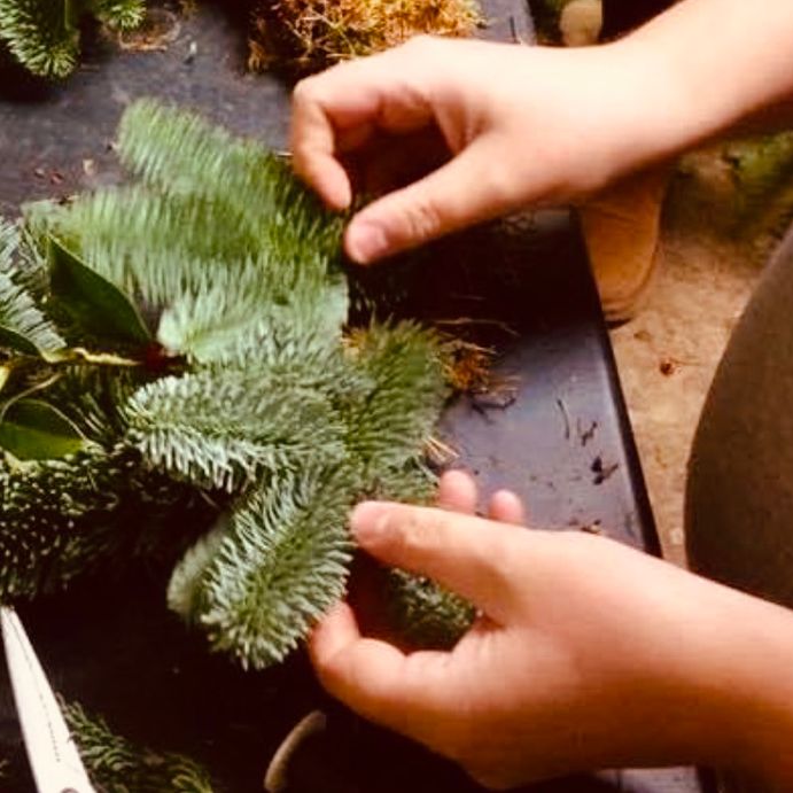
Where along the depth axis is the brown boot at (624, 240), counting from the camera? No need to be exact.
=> 165cm.
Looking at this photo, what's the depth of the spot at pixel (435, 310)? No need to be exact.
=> 101cm.
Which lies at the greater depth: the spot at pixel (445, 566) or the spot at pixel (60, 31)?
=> The spot at pixel (60, 31).
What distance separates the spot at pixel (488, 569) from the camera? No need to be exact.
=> 89cm.
